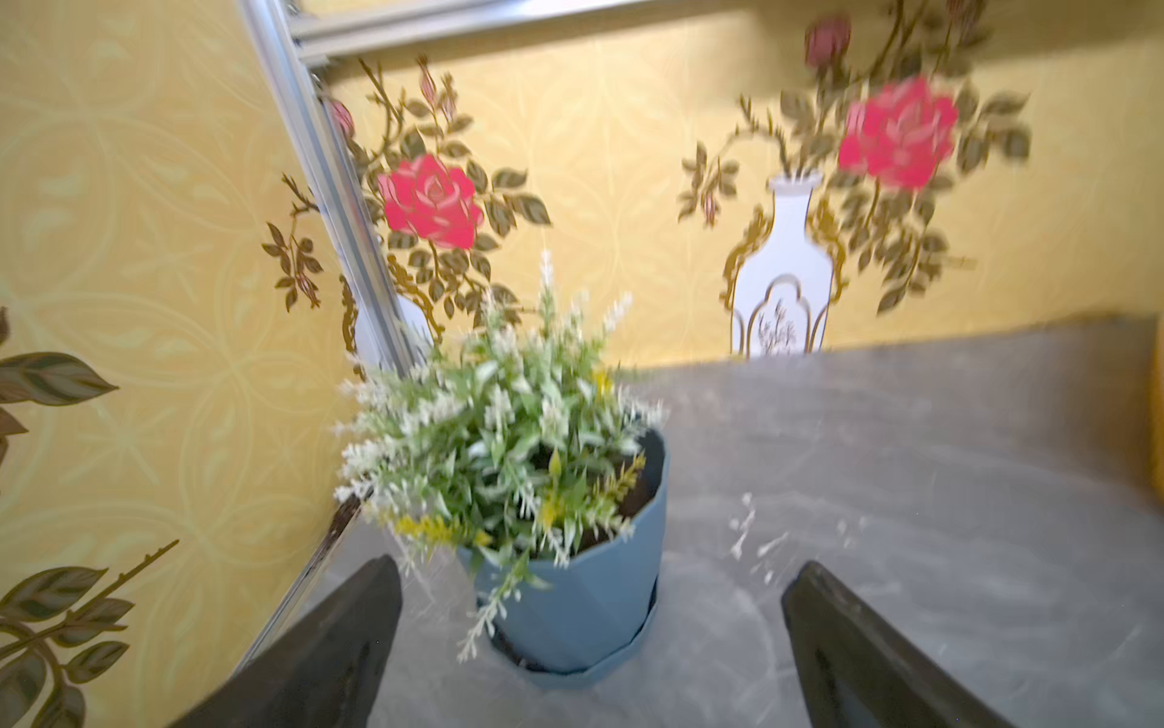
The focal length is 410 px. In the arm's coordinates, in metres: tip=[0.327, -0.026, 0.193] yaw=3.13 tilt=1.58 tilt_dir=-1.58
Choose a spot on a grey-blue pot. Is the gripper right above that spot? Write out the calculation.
Grey-blue pot: pixel (571, 630)
Going straight down, the gripper lands: below the image
Error right in the image ~ -0.025 m
Error up in the image ~ 0.066 m
Image right, in the arm's axes = (cos(yaw), sin(yaw)) = (cos(3.13), sin(3.13)) = (-1.000, 0.012)
Image up, in the arm's axes = (-sin(yaw), cos(yaw)) = (-0.012, -1.000)
Move = error right * image right + error up * image up = -0.025 * (-1.000, 0.012) + 0.066 * (-0.012, -1.000) = (0.024, -0.066) m
Goal = tip + move = (0.327, -0.026) + (0.024, -0.066) = (0.351, -0.092) m
Length of the move = sqrt(0.024**2 + (-0.066)**2) = 0.070 m
Lined up (within 0.02 m)? 0.070 >= 0.02, so no
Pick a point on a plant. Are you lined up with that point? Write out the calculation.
Plant: pixel (495, 463)
Going straight down, the gripper lands: below the image
Error right in the image ~ -0.047 m
Error up in the image ~ 0.083 m
Image right, in the arm's axes = (cos(yaw), sin(yaw)) = (cos(3.13), sin(3.13)) = (-1.000, 0.012)
Image up, in the arm's axes = (-sin(yaw), cos(yaw)) = (-0.012, -1.000)
Move = error right * image right + error up * image up = -0.047 * (-1.000, 0.012) + 0.083 * (-0.012, -1.000) = (0.046, -0.084) m
Goal = tip + move = (0.327, -0.026) + (0.046, -0.084) = (0.373, -0.110) m
Length of the move = sqrt(0.046**2 + (-0.084)**2) = 0.096 m
Lined up (within 0.02 m)? 0.096 >= 0.02, so no
